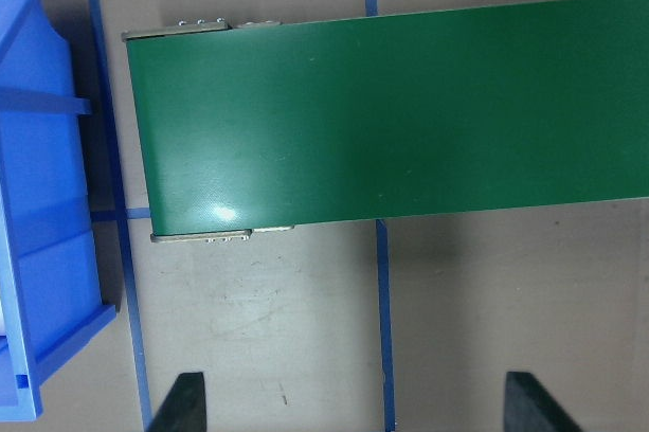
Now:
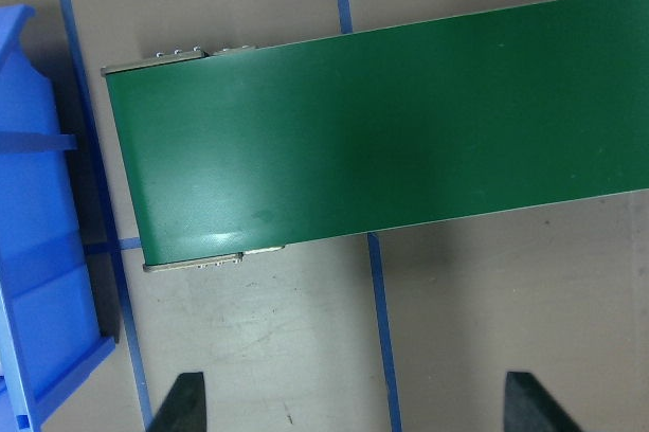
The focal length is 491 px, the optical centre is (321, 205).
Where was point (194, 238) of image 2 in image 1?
[203, 212]
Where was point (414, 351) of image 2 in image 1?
[413, 341]
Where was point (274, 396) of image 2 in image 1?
[270, 376]
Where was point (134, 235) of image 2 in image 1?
[143, 205]
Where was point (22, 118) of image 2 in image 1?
[39, 77]
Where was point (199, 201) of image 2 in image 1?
[211, 175]
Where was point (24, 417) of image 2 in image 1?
[24, 377]
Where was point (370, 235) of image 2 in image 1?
[378, 222]
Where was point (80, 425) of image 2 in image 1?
[76, 390]
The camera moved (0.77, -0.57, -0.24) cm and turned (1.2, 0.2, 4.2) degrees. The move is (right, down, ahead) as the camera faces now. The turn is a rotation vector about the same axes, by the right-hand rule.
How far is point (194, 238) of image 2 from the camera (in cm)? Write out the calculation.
Same point in image 1: (203, 212)
Lens distortion: small
Without the rotation = (203, 212) rotated by (-1.2, -0.2, -4.2) degrees = (202, 231)
Shift in x = 202 - 194 = 8 px, too small to triangulate
Depth by eye: about 38.5 cm
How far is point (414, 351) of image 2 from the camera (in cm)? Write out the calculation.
Same point in image 1: (413, 341)
Lens distortion: small
Without the rotation = (413, 341) rotated by (-1.2, -0.2, -4.2) degrees = (422, 345)
Shift in x = 422 - 414 = 8 px, too small to triangulate
Depth by eye: about 47.0 cm
